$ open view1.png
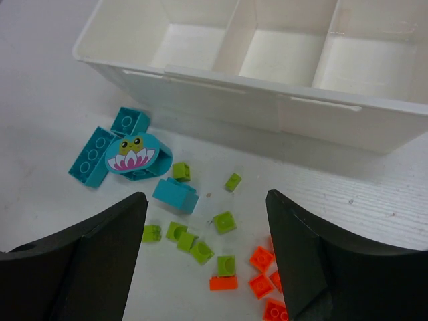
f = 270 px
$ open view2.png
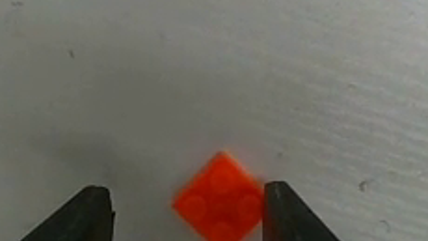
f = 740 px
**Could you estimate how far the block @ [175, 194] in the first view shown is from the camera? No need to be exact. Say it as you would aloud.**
twenty-four centimetres

